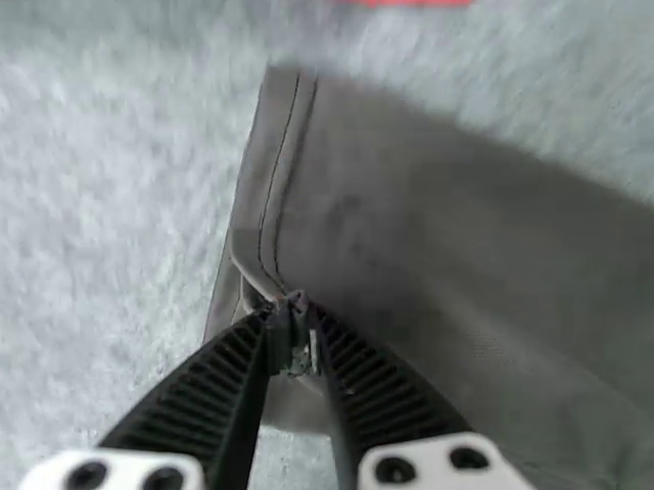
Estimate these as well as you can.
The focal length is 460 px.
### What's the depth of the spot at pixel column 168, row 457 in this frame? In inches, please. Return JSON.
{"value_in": 2.9}

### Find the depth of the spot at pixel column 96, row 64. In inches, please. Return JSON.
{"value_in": 6.6}

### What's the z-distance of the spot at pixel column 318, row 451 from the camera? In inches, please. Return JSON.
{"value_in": 9.7}

